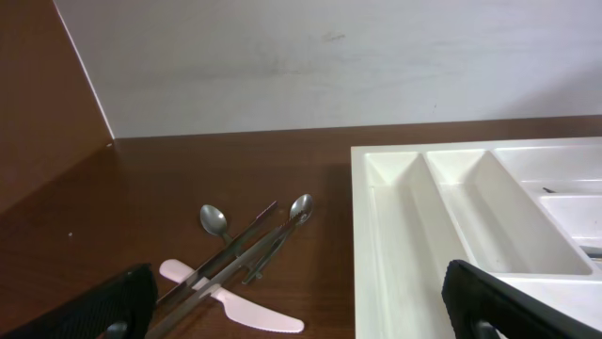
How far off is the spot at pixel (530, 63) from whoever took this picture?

51.7 centimeters

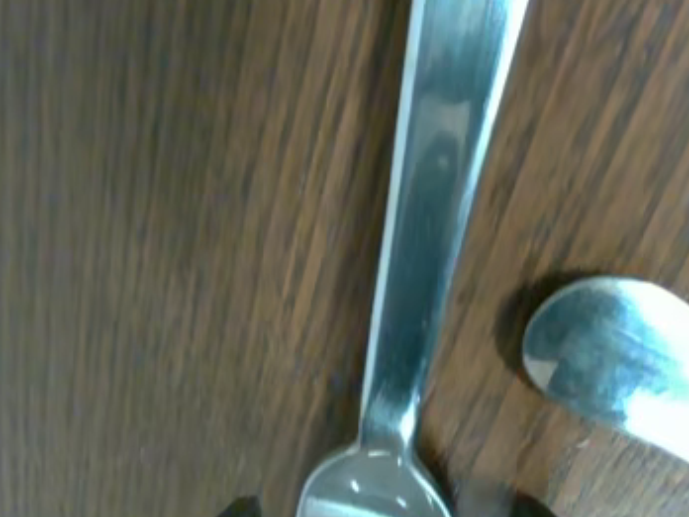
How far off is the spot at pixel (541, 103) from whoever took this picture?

7.1 centimeters

